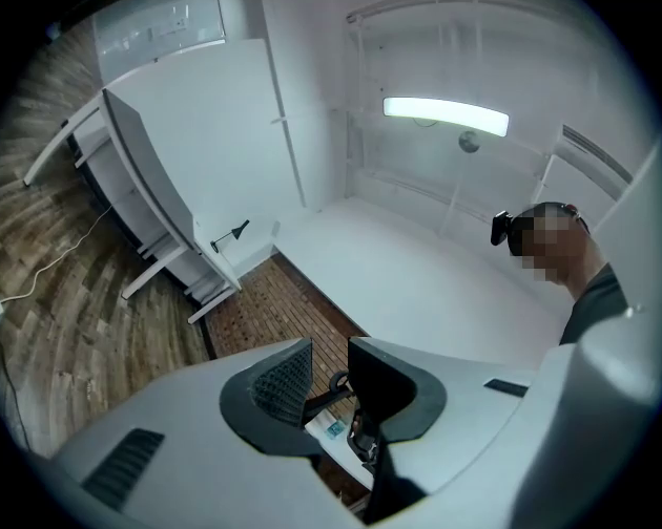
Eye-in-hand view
Length of the straight line joining the spot at pixel (x=345, y=190) and the spot at pixel (x=223, y=229) in metres? Number only. Answer: 1.90
Need depth of the spot at pixel (x=273, y=156) from the camera. In metres, please. Number only. Answer: 1.50
Please tell me the depth of the spot at pixel (x=398, y=134) as seen from the camera. In metres, please. Number only. Answer: 1.44
the spot at pixel (x=327, y=257) vs the spot at pixel (x=443, y=336), which is further away Answer: spot at pixel (x=327, y=257)
